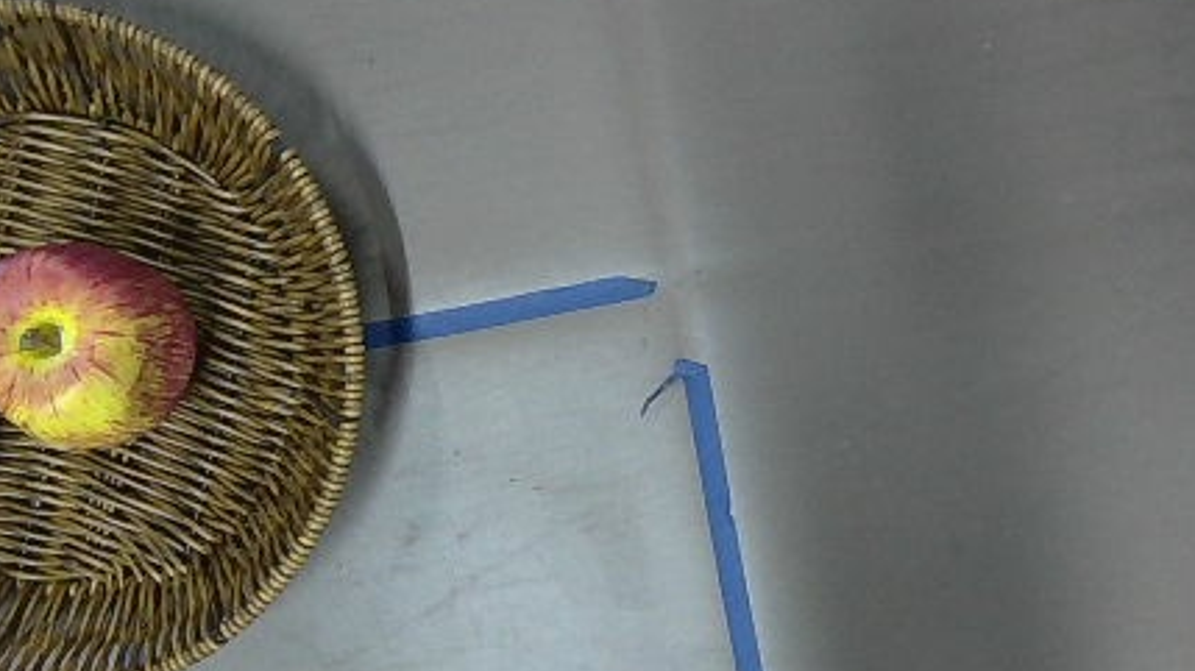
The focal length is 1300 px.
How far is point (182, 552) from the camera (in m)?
0.496
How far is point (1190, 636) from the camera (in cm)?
49.7
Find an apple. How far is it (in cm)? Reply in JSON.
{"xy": [79, 343], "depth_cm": 43.8}
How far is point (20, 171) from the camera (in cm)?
48.2
